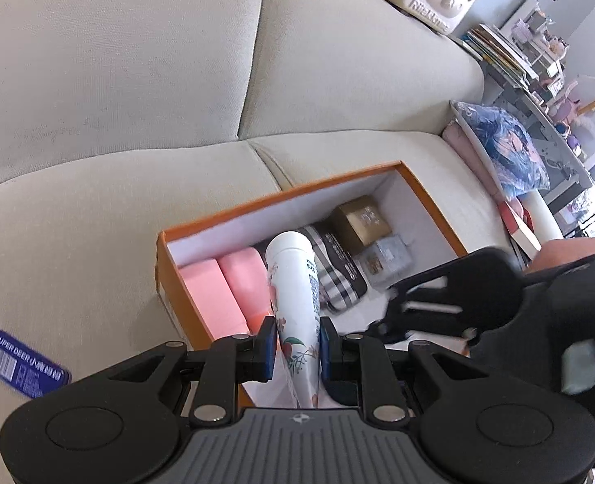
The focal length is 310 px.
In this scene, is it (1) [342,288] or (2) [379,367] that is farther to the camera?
(1) [342,288]

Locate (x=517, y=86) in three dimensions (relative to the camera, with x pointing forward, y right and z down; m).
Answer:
(0.750, 0.754, -0.550)

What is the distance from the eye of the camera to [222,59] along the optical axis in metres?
0.39

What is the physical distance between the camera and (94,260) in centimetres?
26.4

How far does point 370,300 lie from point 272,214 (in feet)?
0.58

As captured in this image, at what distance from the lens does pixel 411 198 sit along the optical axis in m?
0.38

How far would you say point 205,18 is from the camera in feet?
1.08

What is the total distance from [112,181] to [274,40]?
1.058ft

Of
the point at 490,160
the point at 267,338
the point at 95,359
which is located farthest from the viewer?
the point at 490,160

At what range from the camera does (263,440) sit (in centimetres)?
5.1

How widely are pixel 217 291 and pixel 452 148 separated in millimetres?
827

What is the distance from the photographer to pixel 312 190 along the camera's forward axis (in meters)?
0.28

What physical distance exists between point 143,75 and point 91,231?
227mm

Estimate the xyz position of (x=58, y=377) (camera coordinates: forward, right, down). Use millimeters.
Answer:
(178, -202, 110)

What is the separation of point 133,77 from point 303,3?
28.8cm

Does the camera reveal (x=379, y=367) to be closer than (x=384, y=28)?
Yes

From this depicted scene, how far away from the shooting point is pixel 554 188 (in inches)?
37.72

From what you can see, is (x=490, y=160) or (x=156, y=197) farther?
(x=490, y=160)

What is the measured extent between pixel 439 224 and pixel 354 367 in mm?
310

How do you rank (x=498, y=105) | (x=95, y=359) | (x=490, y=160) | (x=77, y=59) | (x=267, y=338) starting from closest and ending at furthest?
(x=267, y=338)
(x=95, y=359)
(x=77, y=59)
(x=490, y=160)
(x=498, y=105)

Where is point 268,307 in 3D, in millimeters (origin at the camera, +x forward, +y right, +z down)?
(282, -27, 61)

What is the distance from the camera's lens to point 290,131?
0.55 metres

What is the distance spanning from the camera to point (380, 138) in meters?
0.64
